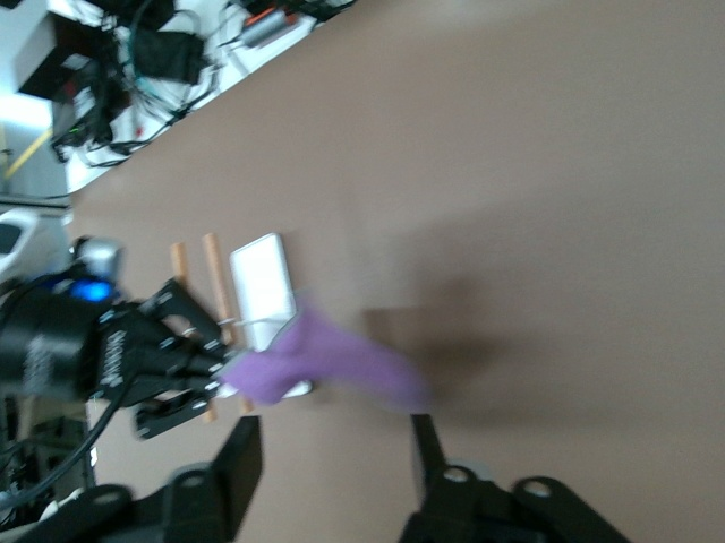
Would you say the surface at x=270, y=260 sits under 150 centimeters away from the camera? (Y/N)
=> Y
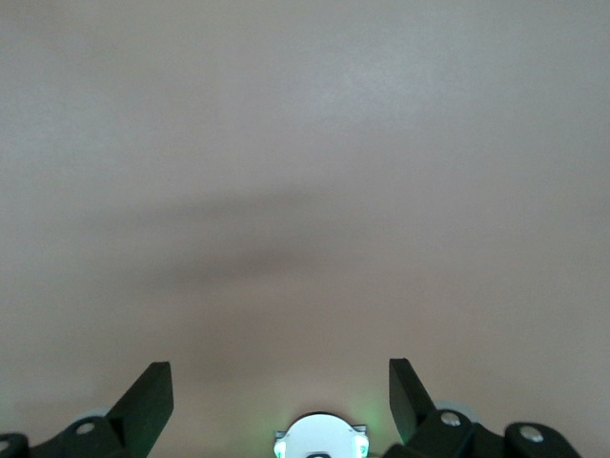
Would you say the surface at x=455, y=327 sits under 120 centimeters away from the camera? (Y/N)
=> Y
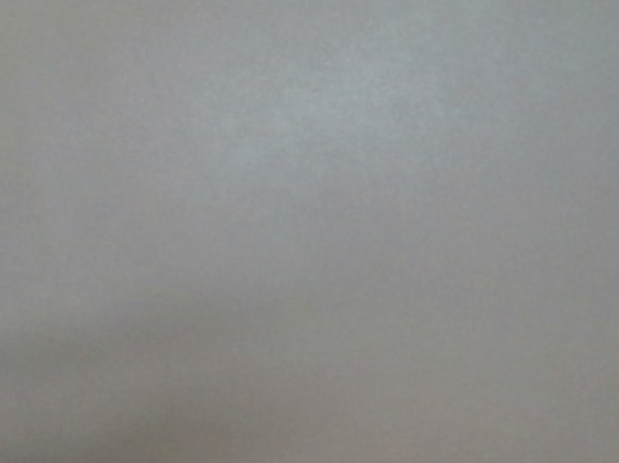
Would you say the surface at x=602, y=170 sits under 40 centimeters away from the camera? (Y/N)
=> N
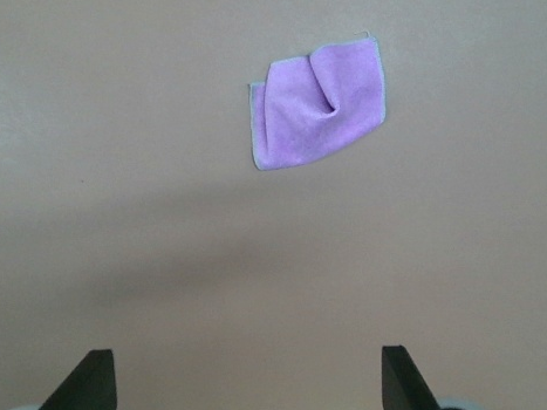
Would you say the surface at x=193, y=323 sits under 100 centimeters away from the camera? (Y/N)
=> Y
